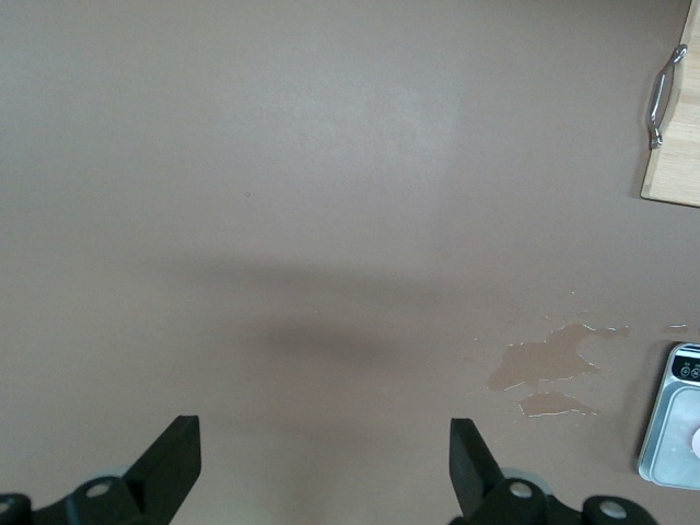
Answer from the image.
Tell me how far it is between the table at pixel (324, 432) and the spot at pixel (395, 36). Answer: 508 millimeters
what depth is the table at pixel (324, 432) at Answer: 577 millimeters
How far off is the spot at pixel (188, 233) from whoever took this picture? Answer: 524 millimeters
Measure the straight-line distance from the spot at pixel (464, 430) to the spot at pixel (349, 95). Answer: 443 millimeters
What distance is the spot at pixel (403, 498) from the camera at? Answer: 598 millimeters
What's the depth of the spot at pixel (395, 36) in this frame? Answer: 487 millimeters
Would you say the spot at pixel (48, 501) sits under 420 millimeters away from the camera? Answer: No
